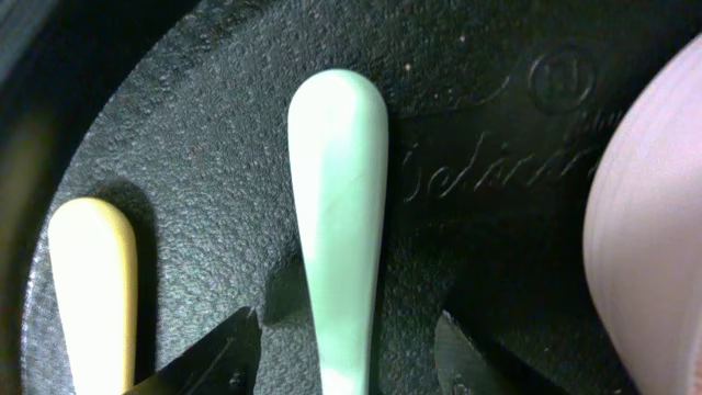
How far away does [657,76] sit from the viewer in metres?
0.079

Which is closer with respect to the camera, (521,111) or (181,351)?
(521,111)

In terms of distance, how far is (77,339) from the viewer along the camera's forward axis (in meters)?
0.101

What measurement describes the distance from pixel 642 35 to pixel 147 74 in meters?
0.116

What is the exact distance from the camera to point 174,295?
0.104 meters

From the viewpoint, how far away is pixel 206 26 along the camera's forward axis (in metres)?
0.085

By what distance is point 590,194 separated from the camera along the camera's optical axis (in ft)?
0.279

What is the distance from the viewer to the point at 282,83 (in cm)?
8.7

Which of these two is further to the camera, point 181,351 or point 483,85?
point 181,351

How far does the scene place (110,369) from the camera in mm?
102

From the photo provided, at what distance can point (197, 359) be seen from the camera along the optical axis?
2.53 inches

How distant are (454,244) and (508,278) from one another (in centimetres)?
1.7

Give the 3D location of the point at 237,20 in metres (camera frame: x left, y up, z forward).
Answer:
(0.026, 0.042, 0.084)

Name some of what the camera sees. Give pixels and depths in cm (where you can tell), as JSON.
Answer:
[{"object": "yellow spoon", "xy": [93, 286], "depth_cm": 9.7}, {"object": "pink-rimmed bowl", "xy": [653, 221]}, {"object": "mint-green spoon", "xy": [338, 209], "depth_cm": 8.6}]

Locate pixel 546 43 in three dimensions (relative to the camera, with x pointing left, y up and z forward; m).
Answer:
(-0.045, 0.035, 0.080)

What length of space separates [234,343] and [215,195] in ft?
0.129
